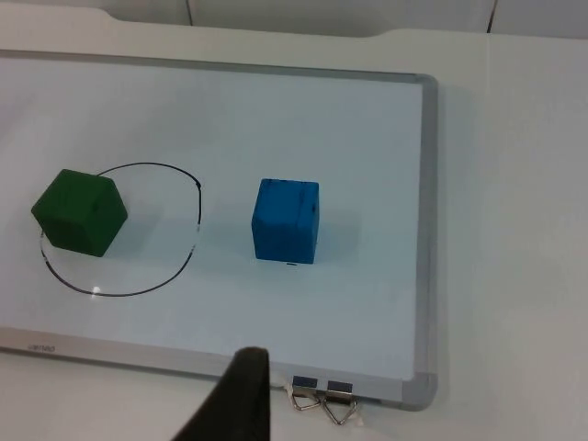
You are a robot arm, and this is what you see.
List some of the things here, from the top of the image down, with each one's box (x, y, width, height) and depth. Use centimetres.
1. whiteboard: [0, 56, 425, 325]; 46.3 cm
2. green cube: [31, 170, 97, 86]; 45.1 cm
3. blue cube: [252, 179, 68, 85]; 43.8 cm
4. binder clip: [289, 376, 32, 36]; 39.6 cm
5. binder clip: [322, 381, 36, 44]; 39.1 cm

